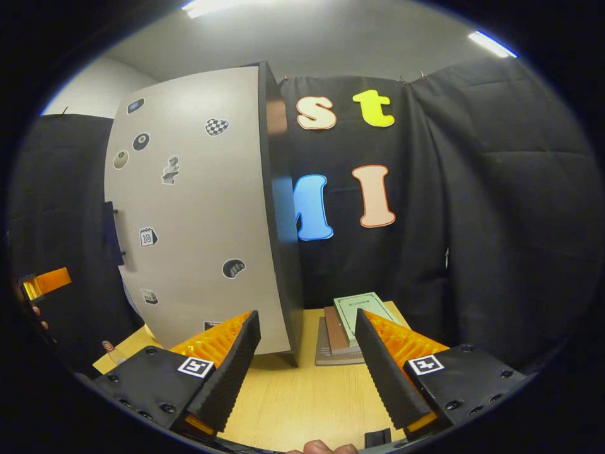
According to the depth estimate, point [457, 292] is 57.9 cm from the camera.
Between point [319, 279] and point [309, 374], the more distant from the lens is point [319, 279].
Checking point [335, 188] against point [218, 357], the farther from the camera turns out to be point [335, 188].
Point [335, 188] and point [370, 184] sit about 16.0 cm from each other.
